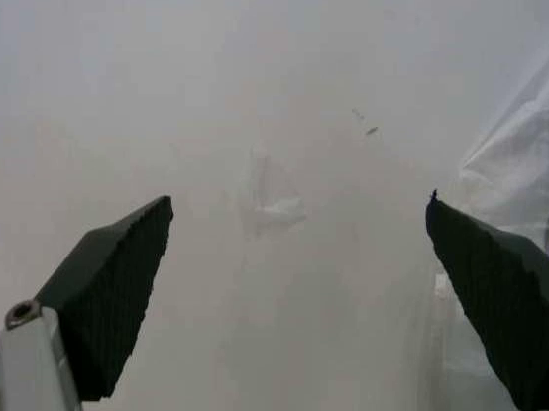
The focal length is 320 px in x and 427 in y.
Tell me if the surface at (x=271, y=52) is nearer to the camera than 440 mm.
Yes.
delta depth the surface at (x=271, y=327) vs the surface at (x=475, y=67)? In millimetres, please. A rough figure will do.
About 60 mm.
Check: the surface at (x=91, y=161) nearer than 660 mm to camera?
Yes.
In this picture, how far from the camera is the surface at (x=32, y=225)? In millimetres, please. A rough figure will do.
About 380 mm.
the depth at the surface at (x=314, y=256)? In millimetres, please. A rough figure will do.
About 370 mm.
